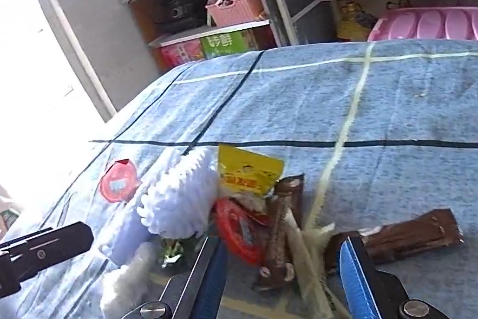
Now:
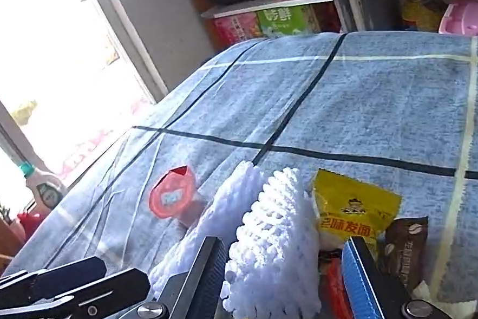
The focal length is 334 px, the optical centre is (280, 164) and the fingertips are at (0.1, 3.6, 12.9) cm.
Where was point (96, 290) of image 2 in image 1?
[44, 238]
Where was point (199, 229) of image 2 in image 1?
[135, 199]
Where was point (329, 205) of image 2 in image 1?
[227, 169]
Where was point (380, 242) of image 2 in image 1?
[268, 195]
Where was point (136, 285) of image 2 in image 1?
[80, 235]
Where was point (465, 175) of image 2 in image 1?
[343, 144]
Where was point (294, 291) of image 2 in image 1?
[194, 220]
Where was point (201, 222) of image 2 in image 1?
[137, 194]
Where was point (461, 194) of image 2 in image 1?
[337, 158]
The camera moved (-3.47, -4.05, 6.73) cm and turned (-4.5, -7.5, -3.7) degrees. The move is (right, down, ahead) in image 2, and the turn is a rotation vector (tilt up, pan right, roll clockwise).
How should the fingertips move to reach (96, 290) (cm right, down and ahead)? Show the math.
Same point in image 1: (44, 238)
Lens distortion: too large to triangulate
Depth ≈ 13.7 cm
Right of the camera ≈ -9.0 cm
Down from the camera ≈ 6.2 cm
From the fingertips = (right, down, depth) − fingertips = (-9.0, 6.2, 13.7) − (0.1, 3.6, 12.9) = (-9.1, 2.6, 0.8) cm
Is that point where the fingertips would close? no
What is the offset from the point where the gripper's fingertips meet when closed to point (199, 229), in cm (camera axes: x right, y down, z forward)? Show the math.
Same point in image 1: (135, 199)
Lens distortion: large, but it mostly cancels out here
Without the rotation = (135, 199) rotated by (4.5, 7.5, 3.7) degrees = (184, 164)
Shift in y = 164 − 229 = -65 px
Pixels from centre = 164 − 164 = 0 px
Depth = (focal length × move down − pixels from centre × move ahead) ÷ shift = (334 × (-4.05) − 0 × 6.73) ÷ (-65) = (-1352.7 − 0) ÷ (-65) = -1352.7 ÷ (-65) = 20.8 cm
Right of the camera ≈ -5.2 cm
Down from the camera ≈ 4.2 cm
From the fingertips = (right, down, depth) − fingertips = (-5.2, 4.2, 20.8) − (0.1, 3.6, 12.9) = (-5.3, 0.6, 7.9) cm
Is that point where the fingertips would close? no
